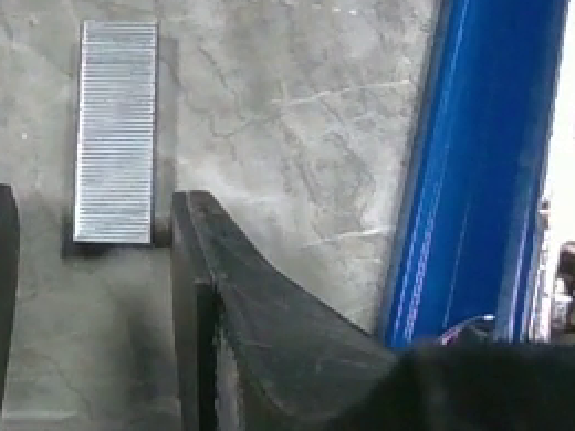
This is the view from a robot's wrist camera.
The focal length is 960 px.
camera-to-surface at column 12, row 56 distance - 15.5 cm
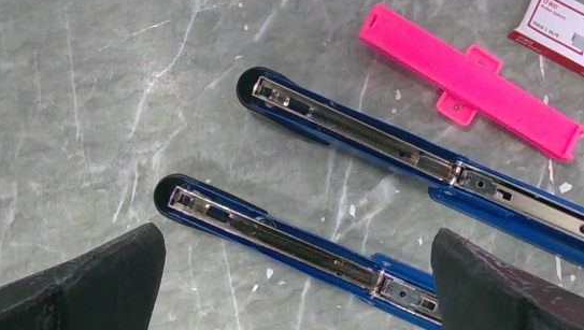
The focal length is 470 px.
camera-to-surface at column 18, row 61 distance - 31.4 cm
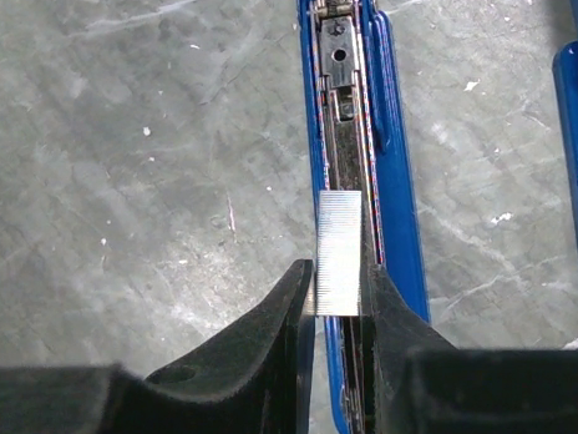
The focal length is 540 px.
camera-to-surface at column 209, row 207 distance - 20.4 cm
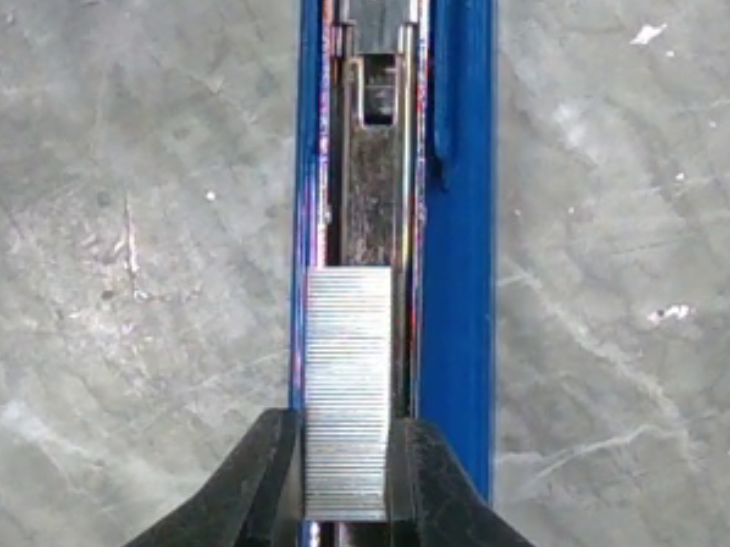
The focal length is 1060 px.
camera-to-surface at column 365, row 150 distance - 16.3 cm
